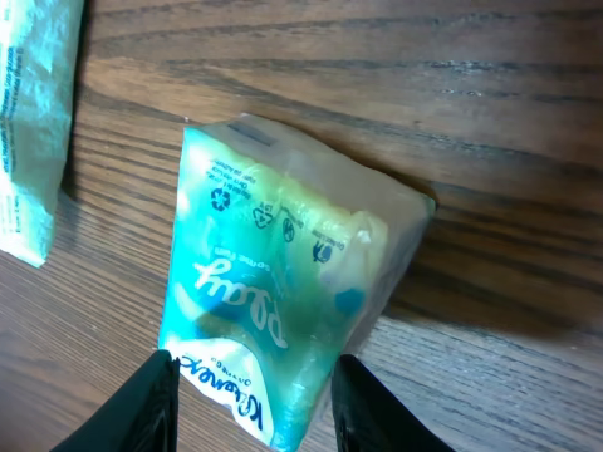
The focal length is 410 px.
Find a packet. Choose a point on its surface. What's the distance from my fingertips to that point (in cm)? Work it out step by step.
Where the fingertips would meet: at (265, 373), depth ≈ 9.5 cm
Packet: at (297, 236), depth ≈ 7.9 cm
Ahead = object depth − fingertip depth = 7.9 − 9.5 = -1.6 cm
Right of the fingertips ≈ 0.6 cm
Down from the fingertips ≈ -3.2 cm
Total distance = √(ahead² + right² + down²) = √((-1.6)² + 0.6² + (-3.2)²) = 3.6 cm
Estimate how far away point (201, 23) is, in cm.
10.2
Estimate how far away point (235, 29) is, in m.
0.098
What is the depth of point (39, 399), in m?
0.260
